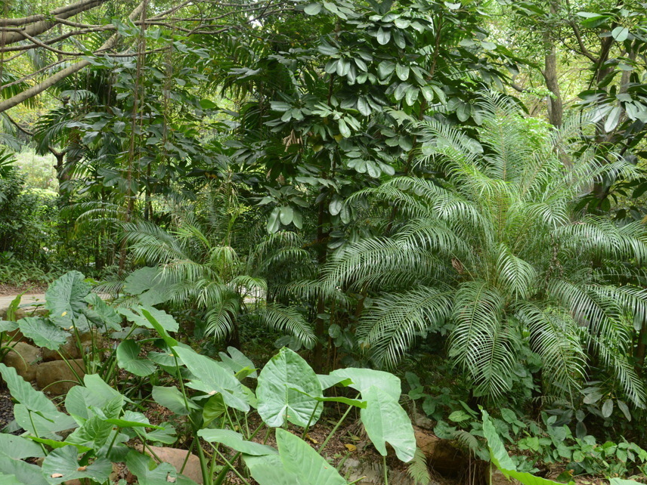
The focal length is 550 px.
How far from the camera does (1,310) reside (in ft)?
11.8

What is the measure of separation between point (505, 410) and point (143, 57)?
3480mm

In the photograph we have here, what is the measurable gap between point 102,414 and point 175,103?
318 cm

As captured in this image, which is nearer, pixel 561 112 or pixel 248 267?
pixel 248 267

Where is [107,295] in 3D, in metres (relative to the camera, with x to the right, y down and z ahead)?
(-1.45, 0.37, 3.83)

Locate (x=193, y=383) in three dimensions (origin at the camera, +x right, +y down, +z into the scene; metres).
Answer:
(-0.41, 0.45, 1.78)

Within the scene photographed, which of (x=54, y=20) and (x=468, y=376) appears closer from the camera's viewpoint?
(x=468, y=376)

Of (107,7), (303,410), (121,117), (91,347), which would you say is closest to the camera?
(303,410)

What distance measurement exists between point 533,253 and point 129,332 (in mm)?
2379

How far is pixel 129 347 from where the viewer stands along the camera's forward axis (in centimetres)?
226

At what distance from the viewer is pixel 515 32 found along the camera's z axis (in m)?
6.31

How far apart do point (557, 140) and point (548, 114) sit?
19.9 feet

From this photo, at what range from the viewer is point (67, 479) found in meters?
1.40

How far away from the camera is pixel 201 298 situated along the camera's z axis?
324 centimetres

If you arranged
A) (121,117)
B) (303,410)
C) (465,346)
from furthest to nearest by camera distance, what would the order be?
(121,117) > (465,346) > (303,410)

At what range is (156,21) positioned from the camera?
12.7 feet

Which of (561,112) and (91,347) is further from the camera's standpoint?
(561,112)

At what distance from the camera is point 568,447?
3184 mm

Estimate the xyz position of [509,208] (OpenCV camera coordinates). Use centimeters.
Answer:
(114, -21, 329)

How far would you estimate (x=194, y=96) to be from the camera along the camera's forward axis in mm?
4628

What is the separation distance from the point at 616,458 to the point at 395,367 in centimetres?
147

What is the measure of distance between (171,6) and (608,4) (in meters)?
4.01

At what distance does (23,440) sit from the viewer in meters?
1.67
